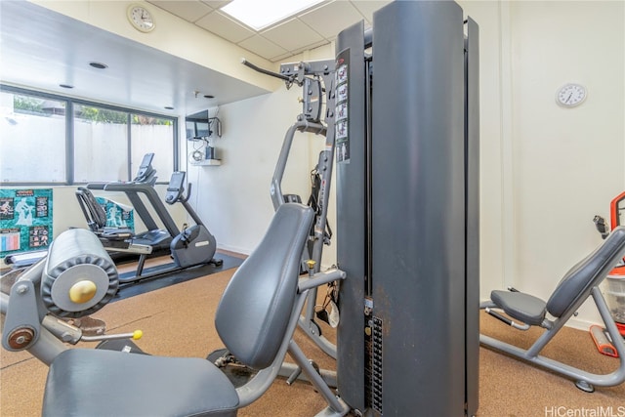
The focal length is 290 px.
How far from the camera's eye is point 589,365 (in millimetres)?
1785

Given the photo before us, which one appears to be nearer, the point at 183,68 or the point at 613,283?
the point at 613,283

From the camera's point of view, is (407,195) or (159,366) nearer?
(159,366)

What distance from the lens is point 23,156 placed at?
4.06 metres

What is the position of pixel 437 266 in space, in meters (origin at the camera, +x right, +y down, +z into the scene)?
(0.46, 0.21, 1.05)

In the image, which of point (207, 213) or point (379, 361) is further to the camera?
point (207, 213)

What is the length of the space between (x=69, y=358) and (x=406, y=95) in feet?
4.49

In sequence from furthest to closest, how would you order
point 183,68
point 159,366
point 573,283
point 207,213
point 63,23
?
point 207,213, point 183,68, point 63,23, point 573,283, point 159,366

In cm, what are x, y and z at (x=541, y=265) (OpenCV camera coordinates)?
(188, 46, 236)

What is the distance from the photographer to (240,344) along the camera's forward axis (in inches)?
32.4

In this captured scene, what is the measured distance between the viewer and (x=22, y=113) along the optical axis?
4047 millimetres

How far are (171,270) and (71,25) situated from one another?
2670mm

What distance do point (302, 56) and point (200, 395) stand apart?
3.92 metres

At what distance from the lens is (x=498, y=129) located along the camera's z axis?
246cm

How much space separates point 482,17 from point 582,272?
2246 millimetres

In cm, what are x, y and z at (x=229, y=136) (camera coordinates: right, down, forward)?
(-144, -124, 495)

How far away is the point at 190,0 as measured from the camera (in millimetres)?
2705

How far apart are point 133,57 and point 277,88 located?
5.94ft

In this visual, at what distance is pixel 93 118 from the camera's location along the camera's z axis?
4.68 meters

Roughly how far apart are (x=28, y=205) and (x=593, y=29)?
6370mm

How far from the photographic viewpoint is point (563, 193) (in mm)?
2240

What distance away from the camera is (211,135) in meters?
5.17

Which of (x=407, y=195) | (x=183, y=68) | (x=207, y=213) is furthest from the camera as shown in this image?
(x=207, y=213)
